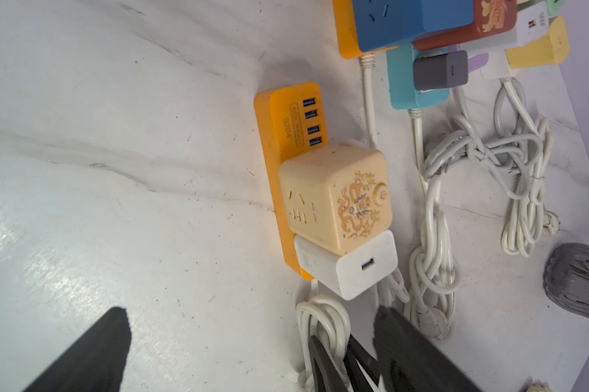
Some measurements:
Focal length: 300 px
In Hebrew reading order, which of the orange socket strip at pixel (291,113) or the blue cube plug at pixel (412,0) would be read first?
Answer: the blue cube plug
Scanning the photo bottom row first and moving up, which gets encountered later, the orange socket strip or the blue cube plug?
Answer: the blue cube plug
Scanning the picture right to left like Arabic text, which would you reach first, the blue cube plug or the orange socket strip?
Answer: the blue cube plug
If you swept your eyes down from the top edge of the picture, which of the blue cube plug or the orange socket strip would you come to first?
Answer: the blue cube plug
